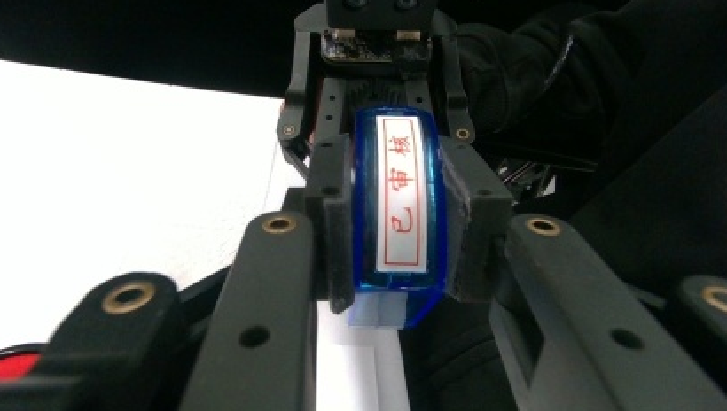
**Is it the spot at pixel (412, 305) or the spot at pixel (103, 264) that's closer to the camera?
A) the spot at pixel (103, 264) B) the spot at pixel (412, 305)**
B

**nearer the camera? the spot at pixel (293, 85) or the spot at pixel (378, 305)
A) the spot at pixel (378, 305) B) the spot at pixel (293, 85)**
A

**How far from the camera would you say the blue stamp at pixel (399, 213) is?
A) 281 mm B) 166 mm C) 98 mm D) 58 mm**
C

**The spot at pixel (447, 264) — depth?
A) 67 mm B) 98 mm**
B

**Give me the depth of the spot at pixel (421, 64).
A) 161 mm B) 76 mm**
A

**Tell me if the spot at pixel (357, 286) is nearer to the camera than 230 mm.
A) Yes B) No**
A

**Straight-line distance, the blue stamp at pixel (399, 213) to the spot at pixel (103, 264)?
A) 83 mm B) 472 mm C) 148 mm D) 264 mm**
D

